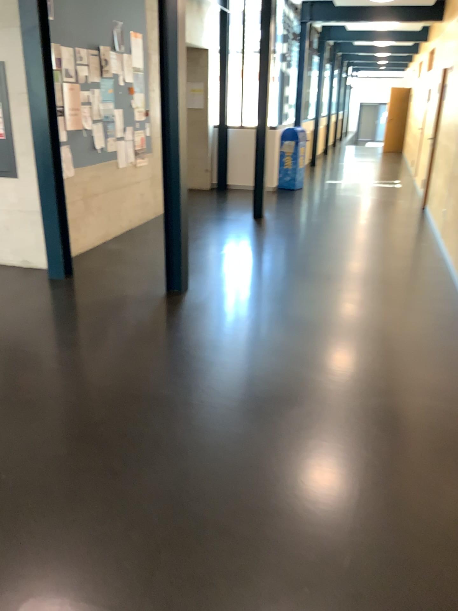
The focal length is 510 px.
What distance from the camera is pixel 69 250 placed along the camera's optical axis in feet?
15.3

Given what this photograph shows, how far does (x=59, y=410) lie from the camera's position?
8.71ft

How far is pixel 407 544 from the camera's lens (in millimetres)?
1897

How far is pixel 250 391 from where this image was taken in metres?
2.89

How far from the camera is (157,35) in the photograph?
3.76 metres

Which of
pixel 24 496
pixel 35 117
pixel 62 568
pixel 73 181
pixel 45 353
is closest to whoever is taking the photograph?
pixel 62 568

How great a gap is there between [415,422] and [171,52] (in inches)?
120

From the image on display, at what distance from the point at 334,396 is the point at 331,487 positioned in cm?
74

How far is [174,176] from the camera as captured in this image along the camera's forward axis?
406cm

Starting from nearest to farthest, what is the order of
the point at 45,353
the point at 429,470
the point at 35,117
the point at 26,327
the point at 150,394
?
1. the point at 429,470
2. the point at 150,394
3. the point at 45,353
4. the point at 26,327
5. the point at 35,117

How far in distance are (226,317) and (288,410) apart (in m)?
1.27

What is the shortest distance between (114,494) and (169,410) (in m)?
0.65

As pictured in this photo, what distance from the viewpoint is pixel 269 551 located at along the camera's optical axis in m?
1.86

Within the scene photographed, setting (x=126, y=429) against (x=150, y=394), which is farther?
(x=150, y=394)

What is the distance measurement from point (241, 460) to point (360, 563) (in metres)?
0.69

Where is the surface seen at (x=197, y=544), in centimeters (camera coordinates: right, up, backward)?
(-11, -90, -188)

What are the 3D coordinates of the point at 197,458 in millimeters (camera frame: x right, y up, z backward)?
(-137, -728, -2334)

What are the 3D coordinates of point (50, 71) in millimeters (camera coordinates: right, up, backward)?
(-1431, 1826, -4109)

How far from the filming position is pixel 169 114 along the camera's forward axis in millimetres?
3922

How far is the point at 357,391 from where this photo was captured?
2.90 meters

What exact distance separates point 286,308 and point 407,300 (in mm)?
1051

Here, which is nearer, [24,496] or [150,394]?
[24,496]
